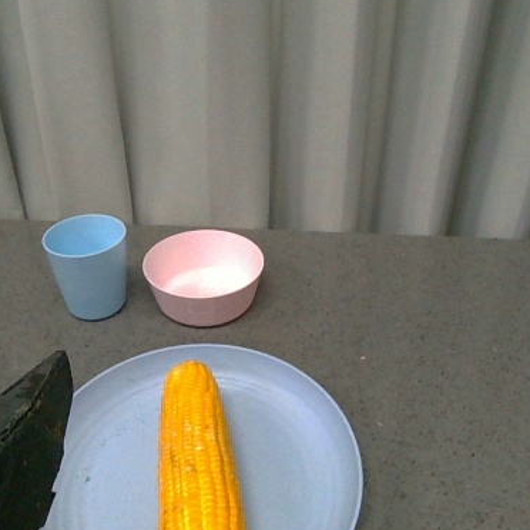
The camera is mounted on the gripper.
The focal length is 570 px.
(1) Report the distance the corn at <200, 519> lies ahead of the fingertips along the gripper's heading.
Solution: approx. 12.4 centimeters
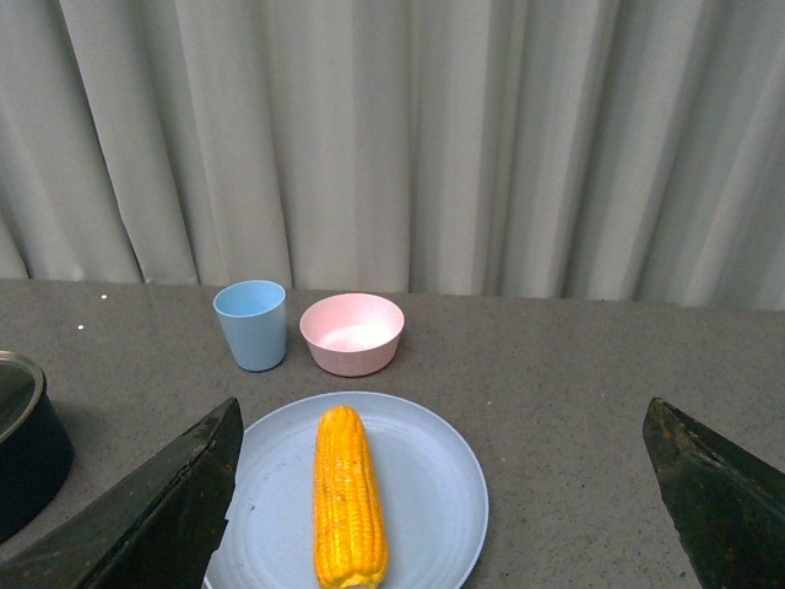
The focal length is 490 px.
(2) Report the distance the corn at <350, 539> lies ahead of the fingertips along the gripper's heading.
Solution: approx. 12.6 centimeters
